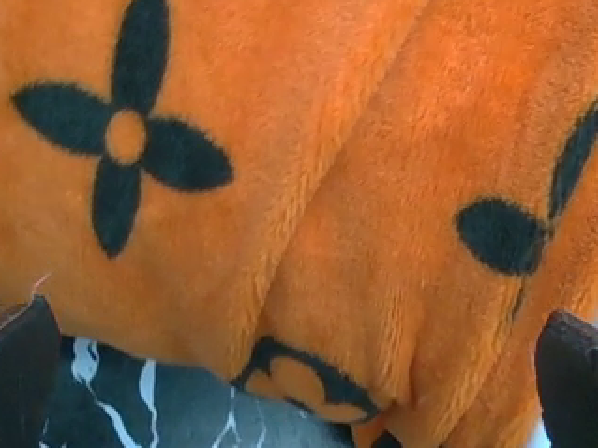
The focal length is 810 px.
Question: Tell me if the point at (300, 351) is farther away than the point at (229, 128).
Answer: Yes.

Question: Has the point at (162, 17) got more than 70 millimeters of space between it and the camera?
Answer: Yes.

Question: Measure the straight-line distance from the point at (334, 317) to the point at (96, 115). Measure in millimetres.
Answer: 70 millimeters.

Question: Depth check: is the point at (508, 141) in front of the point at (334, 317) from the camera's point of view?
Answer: Yes.

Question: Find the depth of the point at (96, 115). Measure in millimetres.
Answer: 165 millimeters.

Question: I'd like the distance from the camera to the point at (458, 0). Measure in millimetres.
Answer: 152 millimeters.

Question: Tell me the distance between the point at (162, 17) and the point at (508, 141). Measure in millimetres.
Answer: 71 millimeters.

